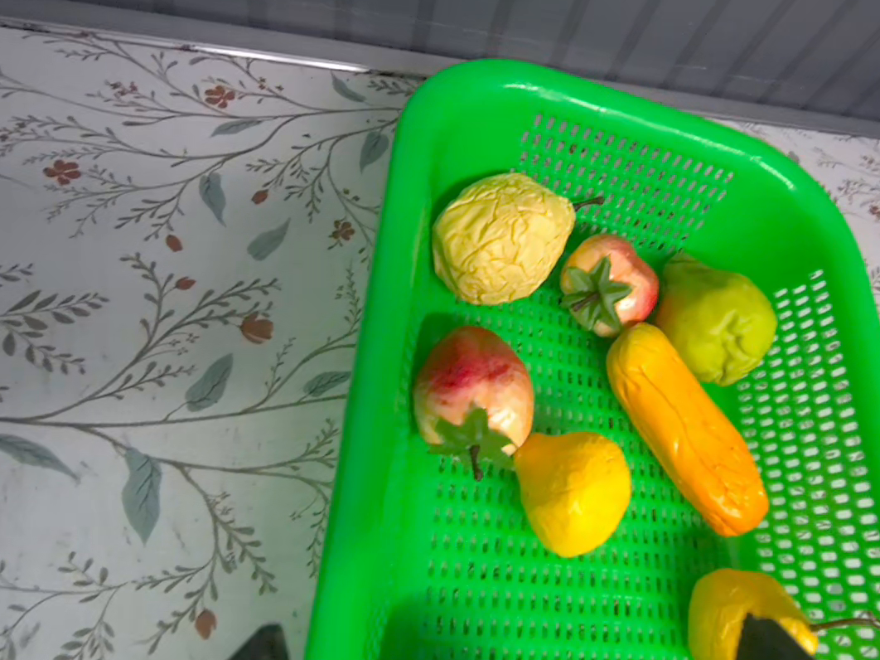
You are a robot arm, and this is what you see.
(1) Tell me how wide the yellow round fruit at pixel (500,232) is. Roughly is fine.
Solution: Approx. 7 centimeters.
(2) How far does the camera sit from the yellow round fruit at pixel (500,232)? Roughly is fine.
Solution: Approx. 29 centimeters.
